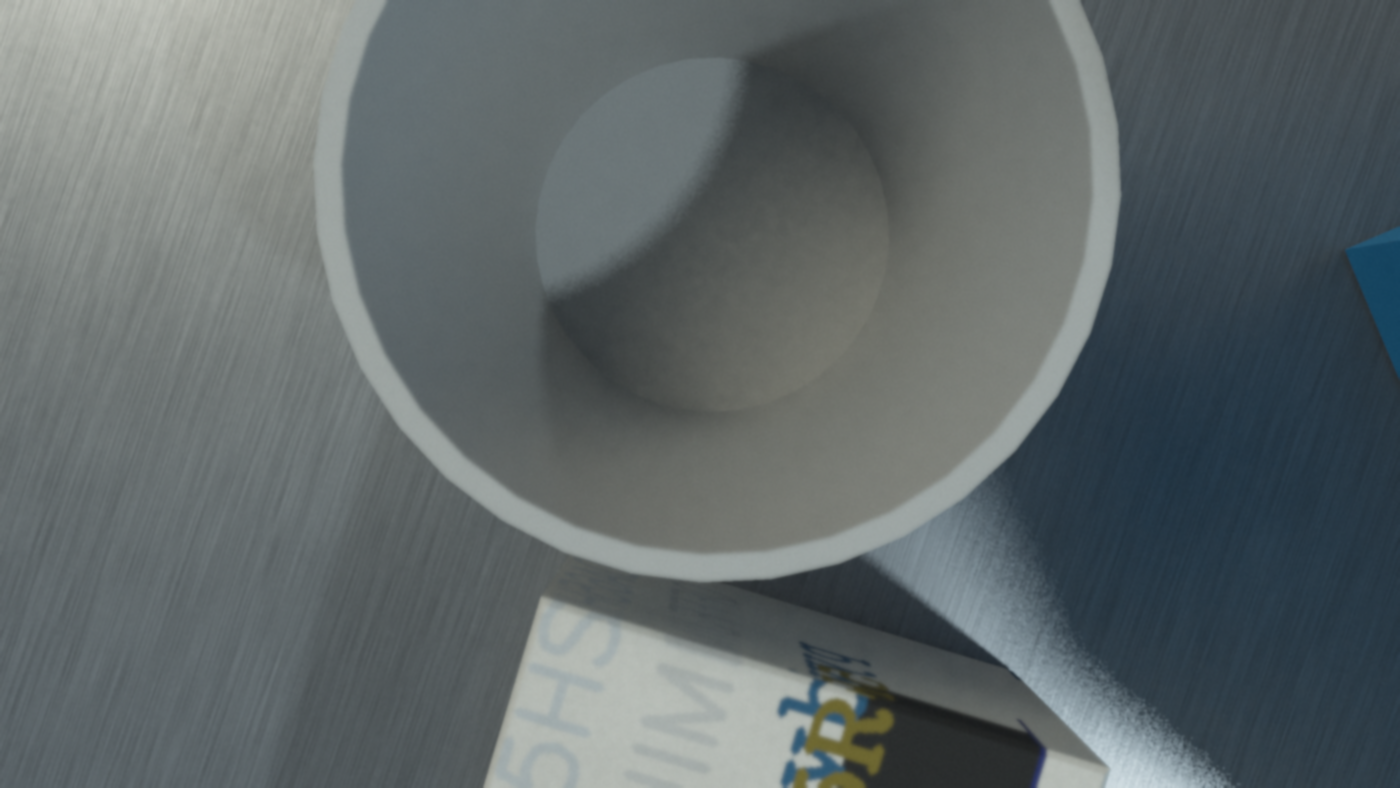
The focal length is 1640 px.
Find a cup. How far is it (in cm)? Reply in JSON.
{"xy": [717, 257], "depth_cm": 26.1}
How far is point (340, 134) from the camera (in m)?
0.181
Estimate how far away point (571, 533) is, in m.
0.182
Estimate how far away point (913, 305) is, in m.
0.240
